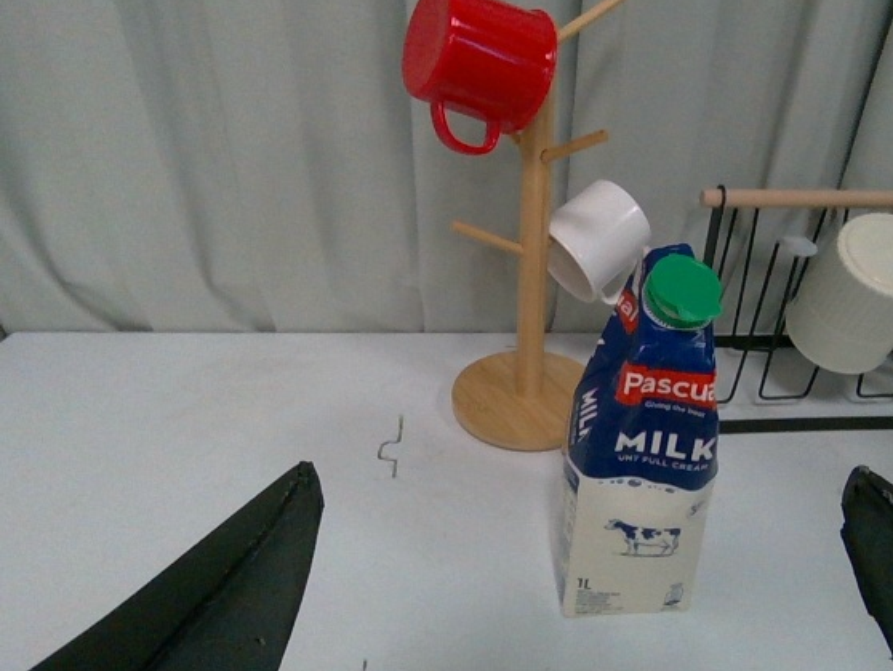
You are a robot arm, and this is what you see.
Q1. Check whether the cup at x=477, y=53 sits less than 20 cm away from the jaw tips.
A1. No

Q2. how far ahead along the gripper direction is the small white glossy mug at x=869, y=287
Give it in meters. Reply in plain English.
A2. For the fingertips to be even with the small white glossy mug at x=869, y=287, the arm must advance 0.295 m.

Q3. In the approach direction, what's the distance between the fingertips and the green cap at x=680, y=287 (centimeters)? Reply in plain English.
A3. Along the tool axis, the green cap at x=680, y=287 sits beyond the tool tip by 16.2 cm.

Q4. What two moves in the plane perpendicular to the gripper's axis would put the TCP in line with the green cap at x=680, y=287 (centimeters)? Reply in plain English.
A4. To line the gripper up with the green cap at x=680, y=287 in its own frame, it should move 6.1 cm to the right and 4.5 cm down.

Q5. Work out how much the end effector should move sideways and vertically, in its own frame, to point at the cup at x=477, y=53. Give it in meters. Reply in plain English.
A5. To center the cup at x=477, y=53 on the tool axis, the gripper moves 0.027 m to the left and 0.029 m up.

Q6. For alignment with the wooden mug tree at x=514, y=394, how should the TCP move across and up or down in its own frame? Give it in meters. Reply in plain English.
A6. The alignment correction needed for the wooden mug tree at x=514, y=394 in the gripper's own frame is 0.006 m to the left and 0.235 m down.

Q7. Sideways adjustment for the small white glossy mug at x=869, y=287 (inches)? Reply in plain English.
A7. Lining my fingers up with the small white glossy mug at x=869, y=287 takes a sideways move of 8.8 in to the right.

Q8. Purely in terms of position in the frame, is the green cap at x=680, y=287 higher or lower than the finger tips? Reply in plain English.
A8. In the frame, the green cap at x=680, y=287 appears higher than the finger tips.

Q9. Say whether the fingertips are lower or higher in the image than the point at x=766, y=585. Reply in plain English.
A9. In the image, the fingertips appear higher than the point at x=766, y=585.

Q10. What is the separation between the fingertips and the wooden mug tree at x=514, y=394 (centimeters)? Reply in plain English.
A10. Right now, the wooden mug tree at x=514, y=394 is 42.6 cm from the gripper tips.

